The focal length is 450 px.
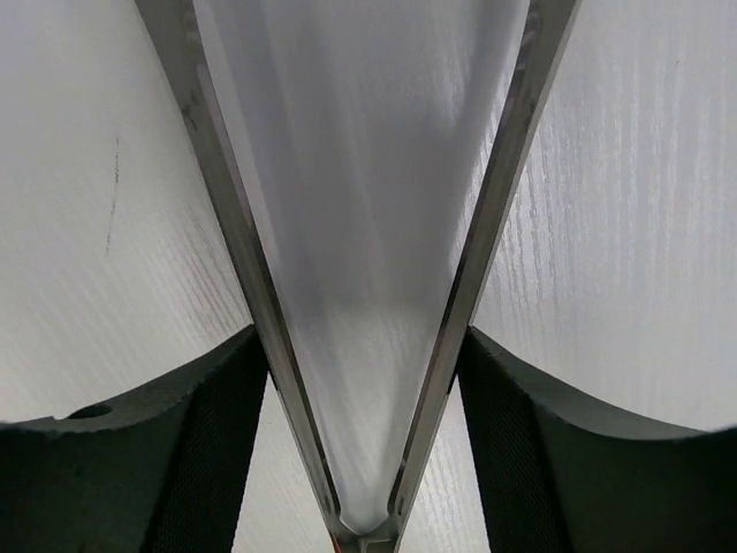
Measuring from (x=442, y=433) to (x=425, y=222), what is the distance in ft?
0.28

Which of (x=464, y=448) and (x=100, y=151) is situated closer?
(x=100, y=151)

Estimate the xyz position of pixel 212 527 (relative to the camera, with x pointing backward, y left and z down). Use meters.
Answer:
(-0.095, 0.034, 0.054)

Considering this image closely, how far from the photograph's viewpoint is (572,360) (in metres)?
0.16

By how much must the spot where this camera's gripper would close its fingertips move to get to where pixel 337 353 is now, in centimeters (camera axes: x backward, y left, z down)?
(-0.5, 0.8, 0.8)

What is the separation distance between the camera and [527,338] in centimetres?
15.3

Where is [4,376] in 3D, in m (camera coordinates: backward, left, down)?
(-0.157, 0.129, 0.035)

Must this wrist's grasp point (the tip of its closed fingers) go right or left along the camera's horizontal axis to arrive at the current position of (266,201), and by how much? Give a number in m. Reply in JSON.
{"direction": "left", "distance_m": 0.027}

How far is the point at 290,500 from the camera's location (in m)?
0.19

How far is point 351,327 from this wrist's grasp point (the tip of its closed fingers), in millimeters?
3

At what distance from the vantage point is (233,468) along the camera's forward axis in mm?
109

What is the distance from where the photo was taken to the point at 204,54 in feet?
0.37

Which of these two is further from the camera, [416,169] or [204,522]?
[416,169]

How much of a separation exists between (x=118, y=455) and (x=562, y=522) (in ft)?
0.22

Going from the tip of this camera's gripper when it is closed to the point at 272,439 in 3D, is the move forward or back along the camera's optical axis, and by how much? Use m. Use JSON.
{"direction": "forward", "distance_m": 0.022}

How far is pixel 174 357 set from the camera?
15.4cm

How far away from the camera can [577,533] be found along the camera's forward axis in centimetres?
6.8

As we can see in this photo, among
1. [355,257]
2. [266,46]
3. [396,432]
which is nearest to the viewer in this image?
[266,46]

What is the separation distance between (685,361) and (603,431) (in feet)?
0.41

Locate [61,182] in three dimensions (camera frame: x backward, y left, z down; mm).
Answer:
(-127, 88, -27)

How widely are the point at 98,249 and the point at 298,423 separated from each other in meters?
0.09

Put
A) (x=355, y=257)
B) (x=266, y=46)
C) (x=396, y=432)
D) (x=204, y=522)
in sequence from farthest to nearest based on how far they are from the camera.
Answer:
(x=396, y=432) > (x=355, y=257) > (x=266, y=46) > (x=204, y=522)

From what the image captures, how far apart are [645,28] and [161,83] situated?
124 millimetres

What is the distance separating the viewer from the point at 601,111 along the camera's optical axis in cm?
12.1

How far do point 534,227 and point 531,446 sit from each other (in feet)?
0.24

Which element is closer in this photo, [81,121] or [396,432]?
[81,121]

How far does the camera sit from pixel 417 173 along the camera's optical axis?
127 mm
